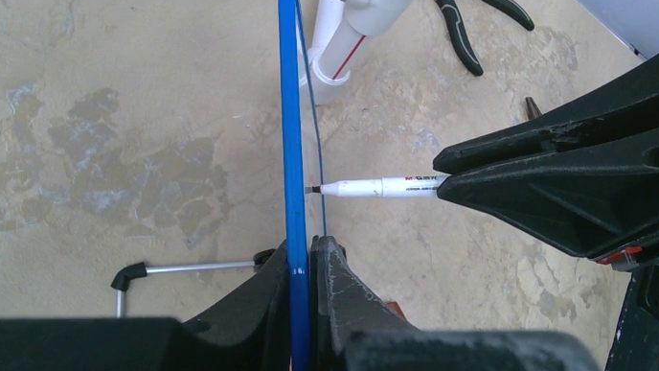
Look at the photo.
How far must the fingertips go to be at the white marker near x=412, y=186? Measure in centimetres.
About 6.1 centimetres.

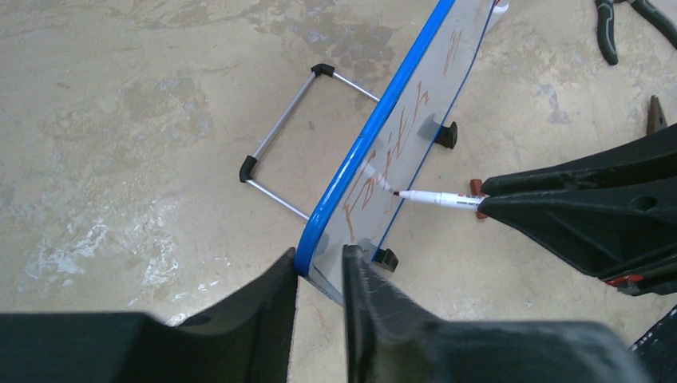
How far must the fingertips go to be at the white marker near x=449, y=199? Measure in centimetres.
About 10.9 centimetres.

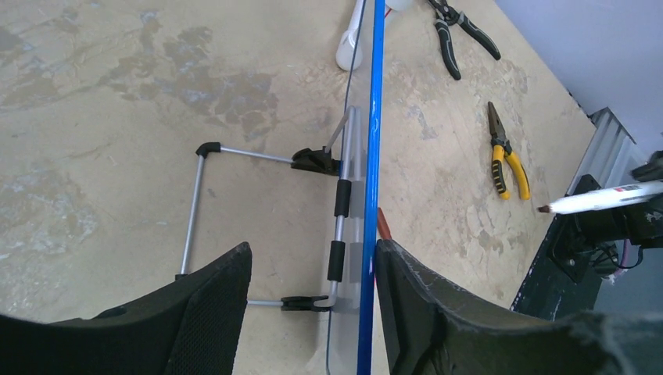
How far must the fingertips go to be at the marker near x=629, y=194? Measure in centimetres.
About 15.2 centimetres.

